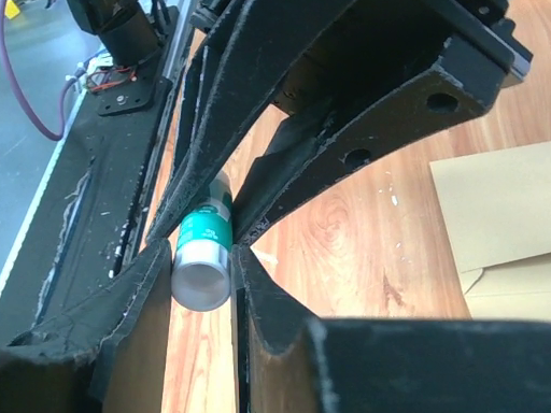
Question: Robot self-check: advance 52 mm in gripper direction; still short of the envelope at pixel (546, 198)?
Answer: yep

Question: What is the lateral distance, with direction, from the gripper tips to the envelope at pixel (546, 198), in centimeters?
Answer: Roughly 21.7 cm to the right for the envelope at pixel (546, 198).

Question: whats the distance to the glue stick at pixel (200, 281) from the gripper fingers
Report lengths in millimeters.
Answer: Around 13 mm, I'd say.

